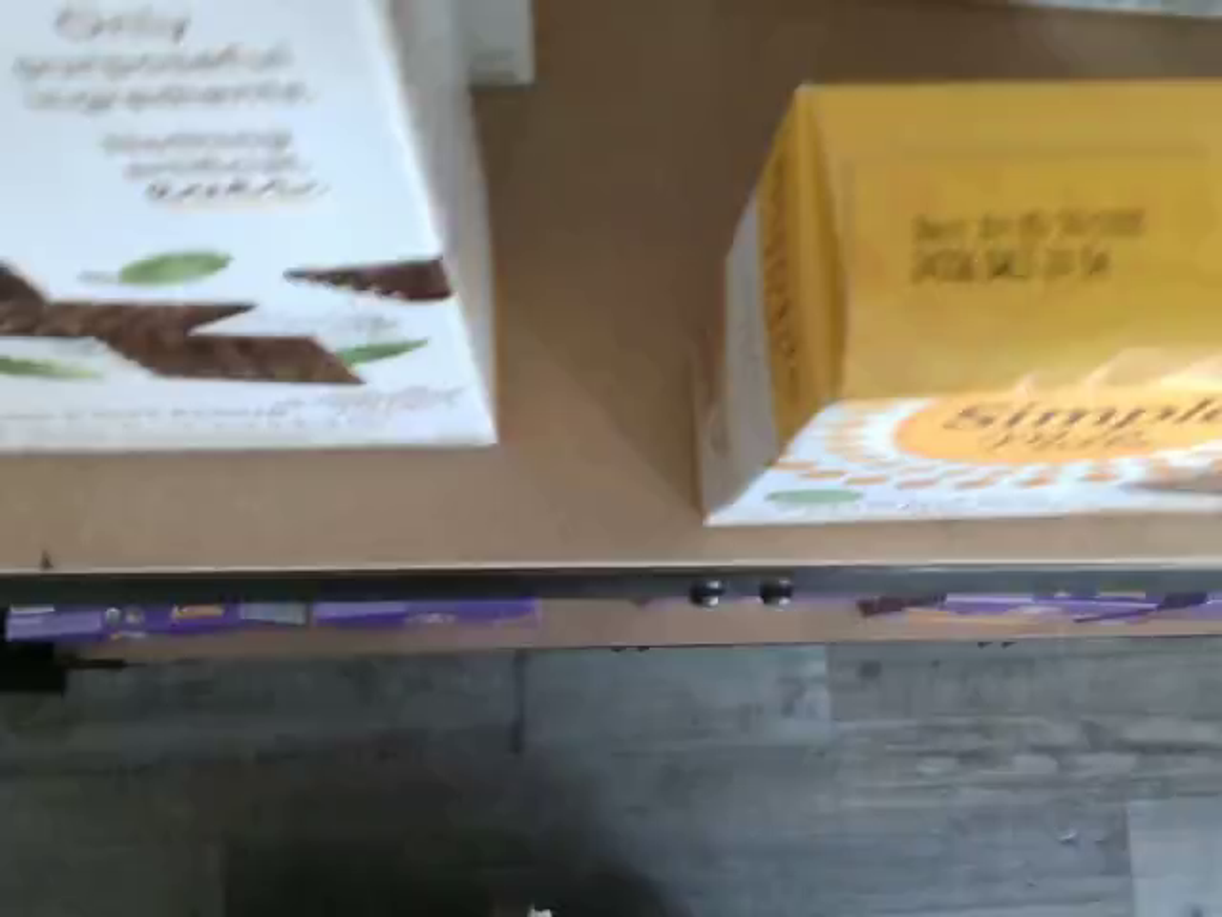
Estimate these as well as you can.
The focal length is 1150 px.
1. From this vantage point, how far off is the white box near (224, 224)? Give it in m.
0.139 metres, roughly.
